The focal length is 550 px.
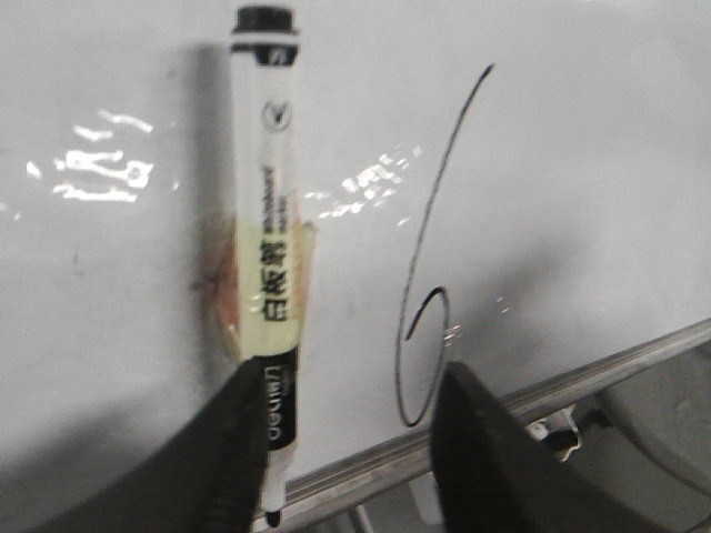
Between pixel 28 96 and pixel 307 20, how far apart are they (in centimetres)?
6.6

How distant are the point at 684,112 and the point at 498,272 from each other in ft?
0.591

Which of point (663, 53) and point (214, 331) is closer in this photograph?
point (214, 331)

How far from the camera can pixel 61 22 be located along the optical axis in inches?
4.17

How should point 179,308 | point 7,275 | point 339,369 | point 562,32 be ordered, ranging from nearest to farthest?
point 7,275, point 179,308, point 339,369, point 562,32

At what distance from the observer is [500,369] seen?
0.248 m

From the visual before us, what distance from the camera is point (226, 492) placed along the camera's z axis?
75mm

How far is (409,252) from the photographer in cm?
18.5

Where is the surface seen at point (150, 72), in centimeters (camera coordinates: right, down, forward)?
(-4.4, -3.7, 11.8)

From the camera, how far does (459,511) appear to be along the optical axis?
9.4 cm

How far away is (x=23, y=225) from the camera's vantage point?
0.111 metres

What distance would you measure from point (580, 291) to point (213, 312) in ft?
0.675

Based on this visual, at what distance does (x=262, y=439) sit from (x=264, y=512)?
6.6 centimetres

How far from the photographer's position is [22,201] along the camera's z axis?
0.110 m

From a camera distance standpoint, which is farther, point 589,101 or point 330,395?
point 589,101

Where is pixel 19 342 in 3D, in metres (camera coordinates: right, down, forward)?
(-0.071, 0.021, 0.116)

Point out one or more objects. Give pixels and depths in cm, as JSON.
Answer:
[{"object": "marker", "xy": [273, 278], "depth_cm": 12.7}]

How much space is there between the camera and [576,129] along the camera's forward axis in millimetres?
242
